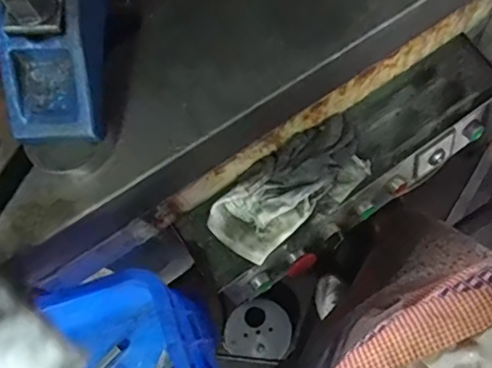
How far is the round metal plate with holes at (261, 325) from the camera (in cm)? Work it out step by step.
Edge pixels: (223, 330), (292, 330)
Actual size ≈ 16.0 cm
Size in the image = 292 - 223 = 69 px
Focal length ≈ 520 px
Depth = focal length * actual size / size in the image = 520 * 16.0 / 69 = 120.6 cm
